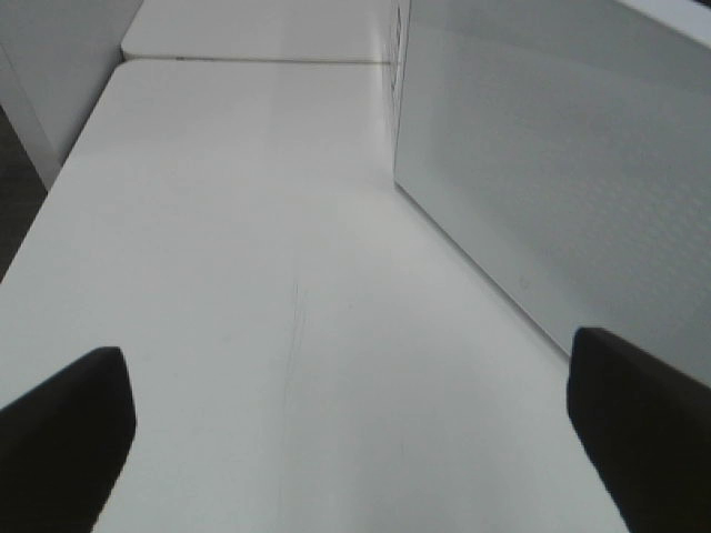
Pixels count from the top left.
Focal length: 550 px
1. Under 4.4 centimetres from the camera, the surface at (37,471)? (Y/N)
N.
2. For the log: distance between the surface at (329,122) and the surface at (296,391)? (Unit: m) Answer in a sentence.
distance from the surface at (329,122) to the surface at (296,391) is roughly 0.319 metres
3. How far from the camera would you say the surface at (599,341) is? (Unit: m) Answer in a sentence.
Measured from the camera, the surface at (599,341) is 0.110 metres away.
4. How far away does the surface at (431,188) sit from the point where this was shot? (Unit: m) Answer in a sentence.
The surface at (431,188) has a depth from the camera of 0.488 metres.
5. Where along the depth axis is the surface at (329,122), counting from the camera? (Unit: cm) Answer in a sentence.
In this image, the depth of the surface at (329,122) is roughly 60.6 centimetres.
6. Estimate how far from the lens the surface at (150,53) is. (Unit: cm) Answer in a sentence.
The distance from the camera to the surface at (150,53) is 69.3 centimetres.
